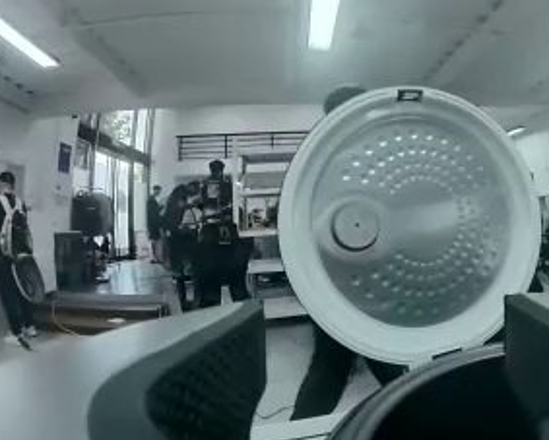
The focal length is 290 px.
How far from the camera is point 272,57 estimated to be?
10.287 ft

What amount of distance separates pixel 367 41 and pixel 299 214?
10.513ft

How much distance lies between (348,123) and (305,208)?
9.2cm

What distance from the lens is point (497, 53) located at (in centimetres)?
248.9

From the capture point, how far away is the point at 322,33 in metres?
2.059

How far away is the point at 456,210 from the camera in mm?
259

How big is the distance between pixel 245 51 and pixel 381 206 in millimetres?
3319

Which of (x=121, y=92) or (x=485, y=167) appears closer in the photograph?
(x=485, y=167)

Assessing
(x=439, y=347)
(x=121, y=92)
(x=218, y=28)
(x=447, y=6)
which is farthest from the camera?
(x=121, y=92)

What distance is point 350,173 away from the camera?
27.1 centimetres

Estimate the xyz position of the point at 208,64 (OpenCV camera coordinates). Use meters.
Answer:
(-0.878, -1.772, 3.331)

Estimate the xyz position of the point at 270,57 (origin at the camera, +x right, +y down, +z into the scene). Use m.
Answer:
(-0.144, -1.837, 3.139)

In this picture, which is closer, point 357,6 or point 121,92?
point 357,6

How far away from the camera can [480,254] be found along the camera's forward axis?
25.2 cm

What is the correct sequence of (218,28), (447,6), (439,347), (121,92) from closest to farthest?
(439,347)
(447,6)
(218,28)
(121,92)

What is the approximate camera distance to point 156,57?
3.139 meters

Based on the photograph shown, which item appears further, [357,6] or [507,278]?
[357,6]

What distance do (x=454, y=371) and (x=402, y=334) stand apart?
5.8 cm

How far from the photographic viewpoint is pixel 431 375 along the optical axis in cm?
21.6

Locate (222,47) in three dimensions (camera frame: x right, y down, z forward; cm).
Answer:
(-66.6, -178.6, 294.0)

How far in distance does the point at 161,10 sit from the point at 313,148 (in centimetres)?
290.2

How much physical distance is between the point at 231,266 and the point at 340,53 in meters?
2.528

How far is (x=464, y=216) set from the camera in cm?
25.7
